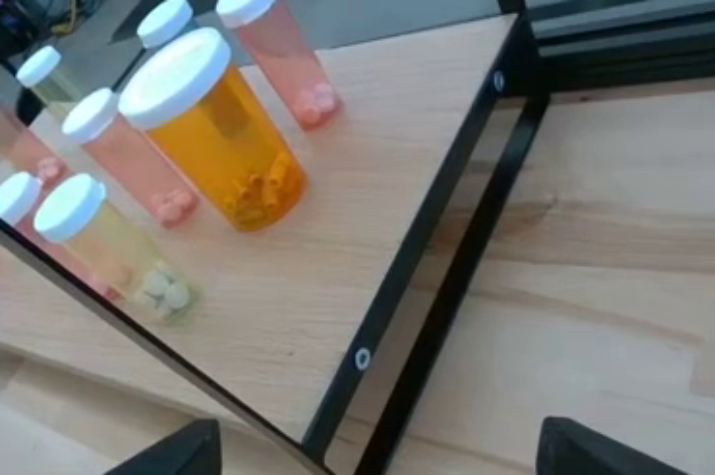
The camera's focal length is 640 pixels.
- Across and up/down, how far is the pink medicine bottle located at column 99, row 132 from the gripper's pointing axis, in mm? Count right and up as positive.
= [-89, 44]
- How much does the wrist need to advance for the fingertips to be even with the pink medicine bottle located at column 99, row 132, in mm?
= 147
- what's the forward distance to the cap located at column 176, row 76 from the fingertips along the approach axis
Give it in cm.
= 11.4
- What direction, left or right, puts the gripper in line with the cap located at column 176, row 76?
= left
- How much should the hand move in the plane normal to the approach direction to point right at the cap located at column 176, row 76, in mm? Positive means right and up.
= [-53, 62]
